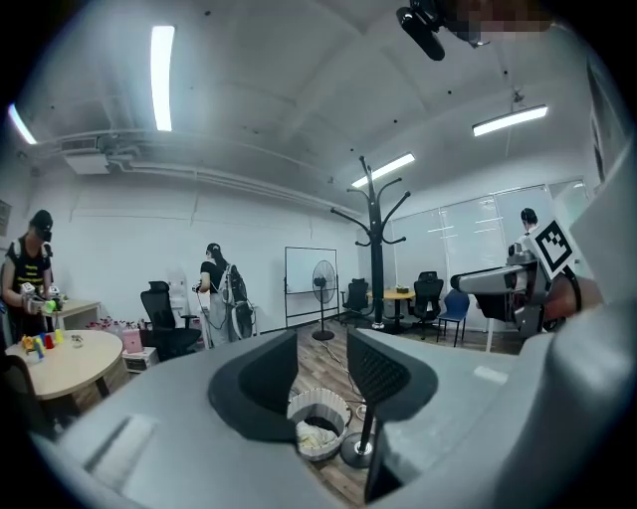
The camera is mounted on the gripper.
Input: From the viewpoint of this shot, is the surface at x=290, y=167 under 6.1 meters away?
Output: Yes
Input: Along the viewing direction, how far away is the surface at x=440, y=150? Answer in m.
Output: Roughly 2.196 meters.
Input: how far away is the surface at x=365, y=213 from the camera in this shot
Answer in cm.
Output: Roughly 382.7 centimeters from the viewpoint.
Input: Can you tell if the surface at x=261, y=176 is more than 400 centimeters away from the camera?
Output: No
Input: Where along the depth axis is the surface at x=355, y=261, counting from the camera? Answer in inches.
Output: I'd say 159.7 inches.
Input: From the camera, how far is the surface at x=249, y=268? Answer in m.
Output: Its depth is about 2.568 meters.
